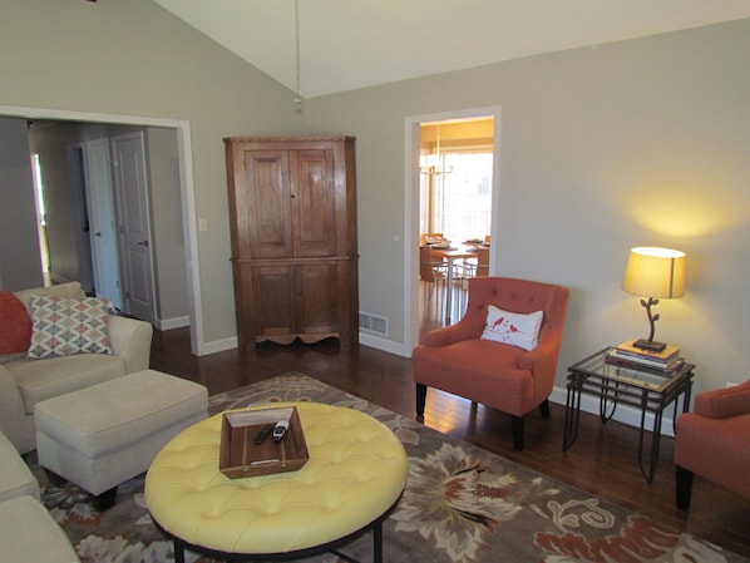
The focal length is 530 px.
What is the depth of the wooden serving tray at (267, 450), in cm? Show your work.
Endpoints: (220, 443), (306, 443)
Physical size ≈ 35.5 cm
Size in the image = 306 − 220 = 86 px
Distance from the camera = focal length × physical size / size in the image = 530 × 35.5 / 86 = 218.8 cm
